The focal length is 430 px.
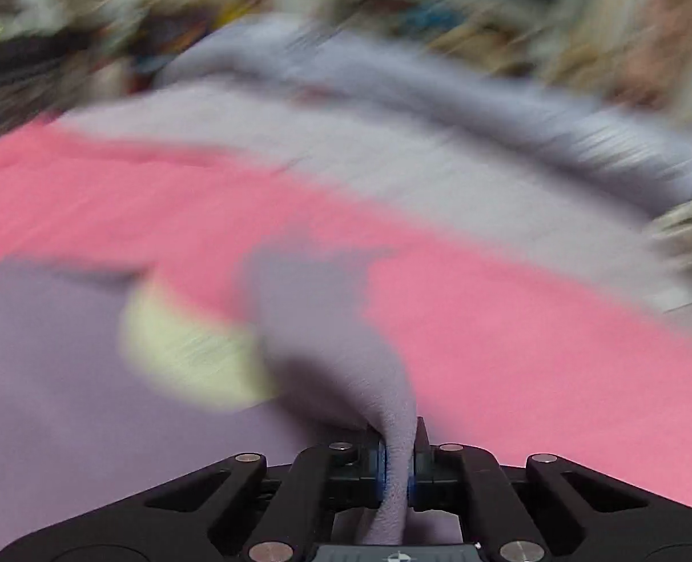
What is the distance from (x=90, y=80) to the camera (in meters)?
1.335

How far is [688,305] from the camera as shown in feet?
1.673

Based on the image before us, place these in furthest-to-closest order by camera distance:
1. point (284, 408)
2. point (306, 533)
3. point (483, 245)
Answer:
point (483, 245) → point (284, 408) → point (306, 533)

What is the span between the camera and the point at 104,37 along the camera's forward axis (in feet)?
4.462

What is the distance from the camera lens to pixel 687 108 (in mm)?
1679

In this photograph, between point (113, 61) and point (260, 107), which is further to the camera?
point (113, 61)

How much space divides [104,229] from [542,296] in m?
0.419

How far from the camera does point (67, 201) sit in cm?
35.7

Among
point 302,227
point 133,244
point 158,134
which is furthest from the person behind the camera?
point 158,134

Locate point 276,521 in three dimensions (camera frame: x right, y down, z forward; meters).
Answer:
(-0.013, 0.039, 0.063)

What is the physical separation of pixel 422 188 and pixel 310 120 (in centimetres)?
30.2

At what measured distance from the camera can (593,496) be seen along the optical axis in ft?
0.221

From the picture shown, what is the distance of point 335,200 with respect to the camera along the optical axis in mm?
479

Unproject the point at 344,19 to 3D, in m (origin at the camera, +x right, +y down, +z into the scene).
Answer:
(-0.064, -1.699, 2.409)

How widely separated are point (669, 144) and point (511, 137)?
43.6cm

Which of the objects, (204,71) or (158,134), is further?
(204,71)

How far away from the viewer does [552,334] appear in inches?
13.74

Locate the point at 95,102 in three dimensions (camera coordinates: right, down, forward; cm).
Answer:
(-101.5, -73.1, 139.6)

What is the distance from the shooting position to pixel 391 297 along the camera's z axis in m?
0.336

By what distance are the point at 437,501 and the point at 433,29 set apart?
2968 millimetres

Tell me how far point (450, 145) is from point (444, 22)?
85.96 inches

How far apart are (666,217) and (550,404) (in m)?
0.724

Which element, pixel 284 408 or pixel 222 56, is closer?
pixel 284 408
